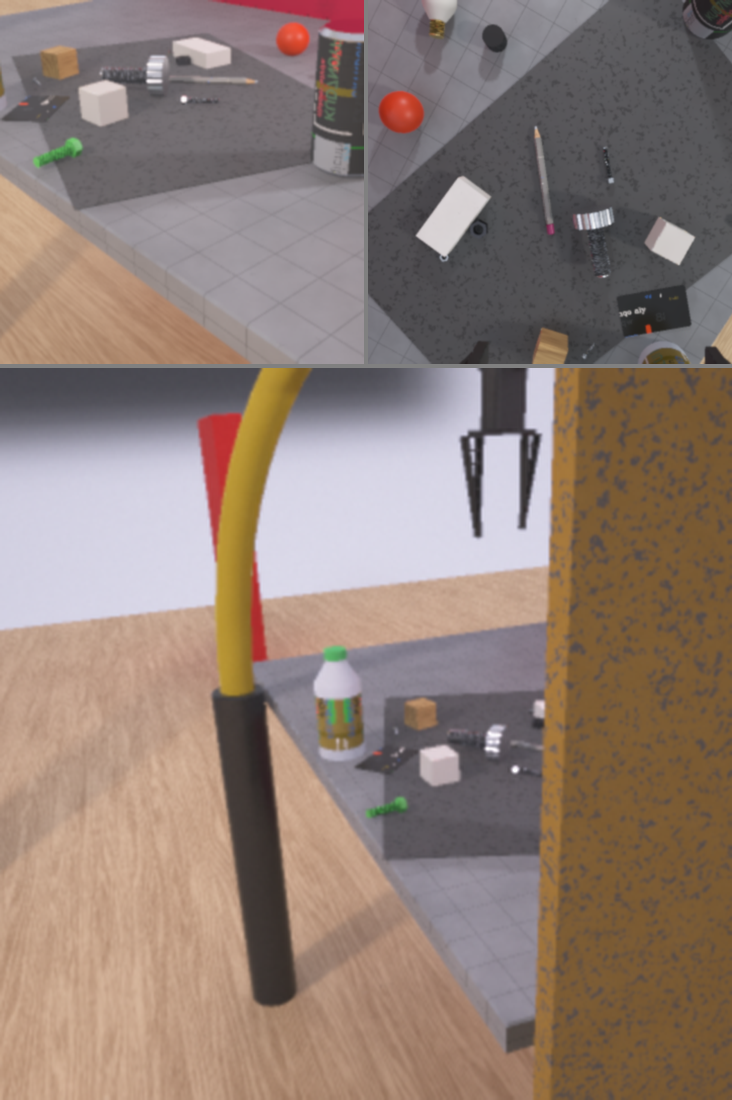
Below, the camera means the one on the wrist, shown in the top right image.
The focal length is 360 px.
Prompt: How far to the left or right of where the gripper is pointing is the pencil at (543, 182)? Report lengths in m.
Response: 0.046 metres left

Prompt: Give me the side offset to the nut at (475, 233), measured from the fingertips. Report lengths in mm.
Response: 129 millimetres left

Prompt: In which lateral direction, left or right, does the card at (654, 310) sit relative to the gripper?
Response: right

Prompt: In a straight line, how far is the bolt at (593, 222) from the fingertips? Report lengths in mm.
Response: 241 millimetres

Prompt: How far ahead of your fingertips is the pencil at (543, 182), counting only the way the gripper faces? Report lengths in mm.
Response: 279 millimetres

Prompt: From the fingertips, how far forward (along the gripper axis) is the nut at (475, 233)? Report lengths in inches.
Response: 11.0 inches

